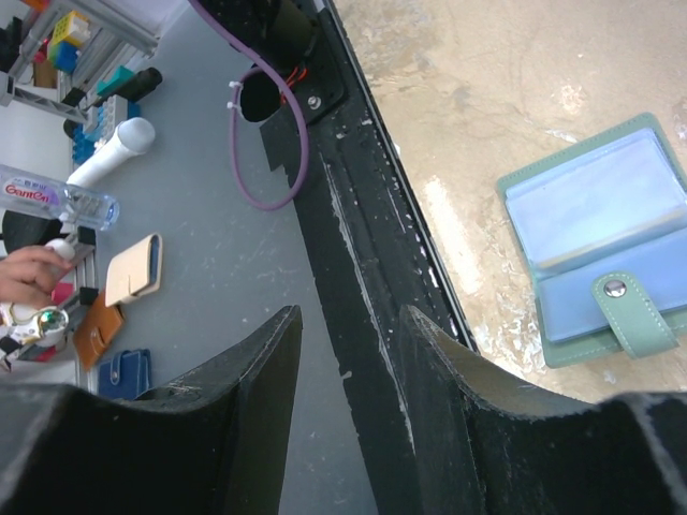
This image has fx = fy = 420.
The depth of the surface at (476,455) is 2.3 inches.
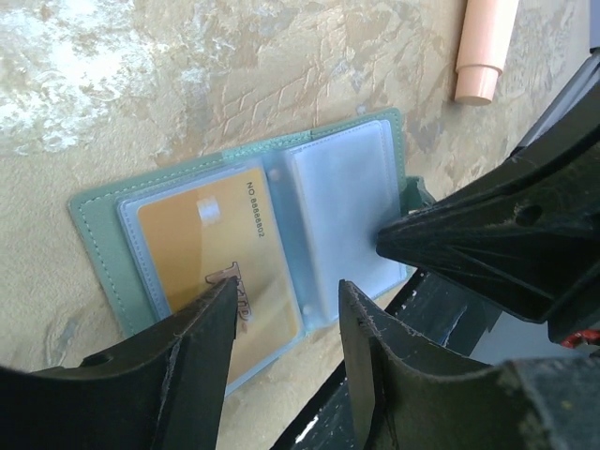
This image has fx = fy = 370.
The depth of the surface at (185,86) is 5.4 inches.
